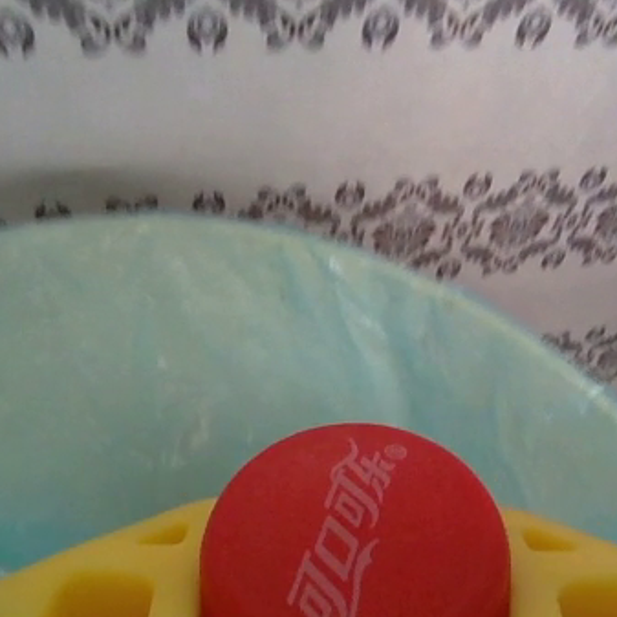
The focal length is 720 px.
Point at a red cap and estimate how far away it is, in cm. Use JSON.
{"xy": [356, 546], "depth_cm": 6.8}
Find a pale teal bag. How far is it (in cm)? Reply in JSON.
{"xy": [2, 396], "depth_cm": 19.3}
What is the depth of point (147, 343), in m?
0.200
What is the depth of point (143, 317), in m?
0.195
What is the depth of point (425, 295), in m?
0.187
